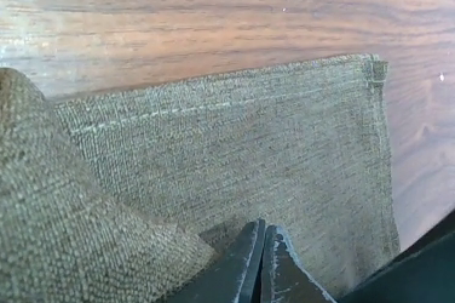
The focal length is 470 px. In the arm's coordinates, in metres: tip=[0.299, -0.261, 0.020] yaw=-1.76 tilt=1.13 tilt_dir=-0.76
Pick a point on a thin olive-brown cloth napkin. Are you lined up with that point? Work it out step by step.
Thin olive-brown cloth napkin: at (78, 209)
Spot straight below the gripper: (232, 232)
Gap right in the picture: about -0.058 m
Gap up in the picture: about 0.011 m
Picture right, in the arm's axes = (cos(yaw), sin(yaw)) = (cos(-1.76), sin(-1.76)) = (-0.188, -0.982)
Picture up, in the arm's axes = (-sin(yaw), cos(yaw)) = (0.982, -0.188)
Move = gap right * picture right + gap up * picture up = -0.058 * (-0.188, -0.982) + 0.011 * (0.982, -0.188) = (0.022, 0.055) m
Goal = tip + move = (0.299, -0.261) + (0.022, 0.055) = (0.321, -0.206) m
Distance to move = sqrt(0.022^2 + 0.055^2) = 0.059 m
Lined up (within 0.02 m)? 0.059 >= 0.02, so no
